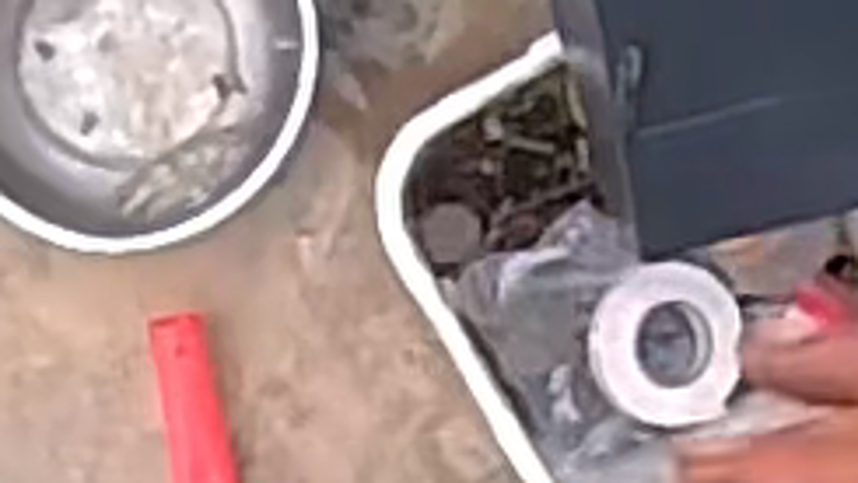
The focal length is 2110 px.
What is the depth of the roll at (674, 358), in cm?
103.6
